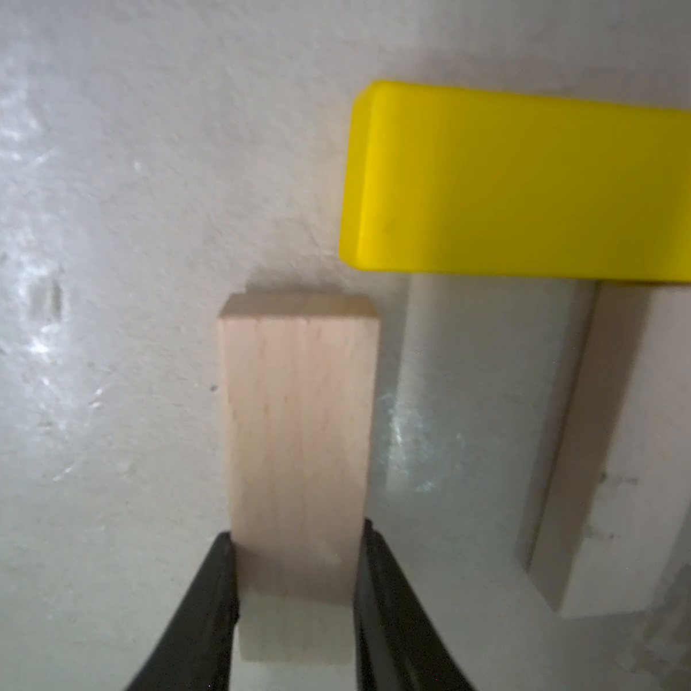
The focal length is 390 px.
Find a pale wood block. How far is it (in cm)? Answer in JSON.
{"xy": [669, 337], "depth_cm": 8.5}
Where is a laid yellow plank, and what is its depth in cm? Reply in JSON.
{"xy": [493, 183], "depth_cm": 7.2}
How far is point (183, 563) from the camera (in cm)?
10.6
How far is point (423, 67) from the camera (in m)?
0.077
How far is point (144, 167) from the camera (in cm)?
7.6
